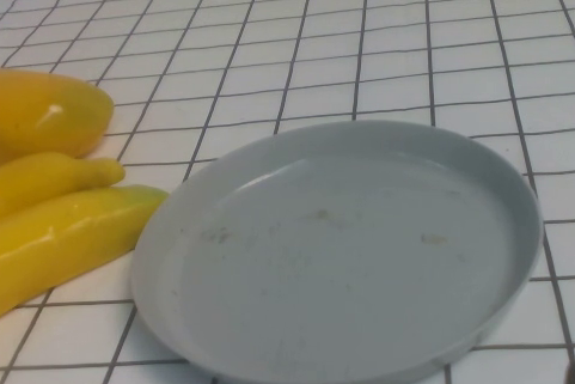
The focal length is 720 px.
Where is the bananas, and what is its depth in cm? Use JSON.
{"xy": [47, 248], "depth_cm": 33.7}
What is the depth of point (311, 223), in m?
0.36
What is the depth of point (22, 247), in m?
0.33
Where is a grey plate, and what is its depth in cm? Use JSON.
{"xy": [335, 254], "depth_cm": 34.2}
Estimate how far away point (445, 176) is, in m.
0.37
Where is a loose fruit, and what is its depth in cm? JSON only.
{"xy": [23, 115], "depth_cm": 41.3}
